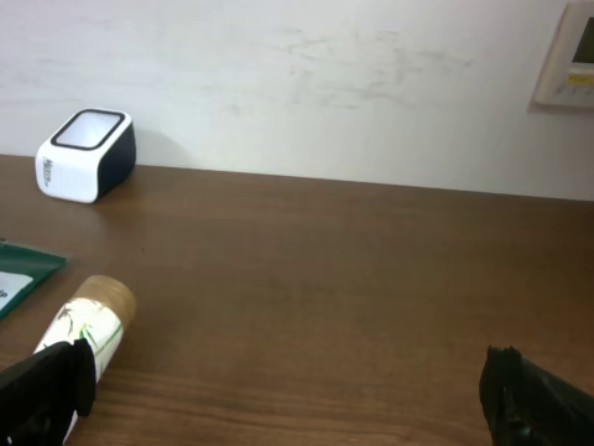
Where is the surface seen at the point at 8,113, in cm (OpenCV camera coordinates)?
(-44.1, -16.7, 58.4)

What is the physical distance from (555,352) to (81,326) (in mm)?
379

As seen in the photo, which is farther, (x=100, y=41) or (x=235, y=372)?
(x=100, y=41)

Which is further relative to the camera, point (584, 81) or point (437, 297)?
point (584, 81)

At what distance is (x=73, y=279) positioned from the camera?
0.372 m

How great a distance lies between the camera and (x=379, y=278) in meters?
0.419

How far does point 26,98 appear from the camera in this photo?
0.574 m

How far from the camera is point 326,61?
21.63 inches

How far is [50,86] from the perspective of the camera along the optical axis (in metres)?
0.565

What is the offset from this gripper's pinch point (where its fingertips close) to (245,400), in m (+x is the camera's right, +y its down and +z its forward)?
(-0.031, 0.090, 0.184)

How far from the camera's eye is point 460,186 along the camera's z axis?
63.9 centimetres

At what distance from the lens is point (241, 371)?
30.1 cm

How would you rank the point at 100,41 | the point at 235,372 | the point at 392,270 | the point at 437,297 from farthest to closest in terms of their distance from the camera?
the point at 100,41 → the point at 392,270 → the point at 437,297 → the point at 235,372

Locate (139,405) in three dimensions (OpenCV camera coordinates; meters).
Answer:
(-0.107, 0.124, 0.266)

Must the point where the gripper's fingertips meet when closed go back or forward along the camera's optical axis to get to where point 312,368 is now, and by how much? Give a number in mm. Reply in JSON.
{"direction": "forward", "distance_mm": 214}

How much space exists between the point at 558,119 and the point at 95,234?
63.7 cm

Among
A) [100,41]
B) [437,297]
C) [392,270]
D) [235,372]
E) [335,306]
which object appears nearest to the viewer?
[235,372]

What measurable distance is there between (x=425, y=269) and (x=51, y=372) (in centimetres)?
40.8

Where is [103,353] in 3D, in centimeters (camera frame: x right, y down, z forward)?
(-13.3, 9.0, 26.9)

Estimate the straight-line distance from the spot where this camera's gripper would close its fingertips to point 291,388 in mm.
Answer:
214

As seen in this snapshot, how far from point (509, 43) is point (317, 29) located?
253 mm

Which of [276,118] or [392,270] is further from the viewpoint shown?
[276,118]

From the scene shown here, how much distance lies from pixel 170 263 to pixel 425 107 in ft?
1.350

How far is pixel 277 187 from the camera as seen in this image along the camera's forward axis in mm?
592

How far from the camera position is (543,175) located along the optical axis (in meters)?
0.629

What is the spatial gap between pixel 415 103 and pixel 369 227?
0.201 metres

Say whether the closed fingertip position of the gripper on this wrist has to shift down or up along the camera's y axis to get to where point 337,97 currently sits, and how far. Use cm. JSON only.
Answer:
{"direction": "up", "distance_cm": 21.3}
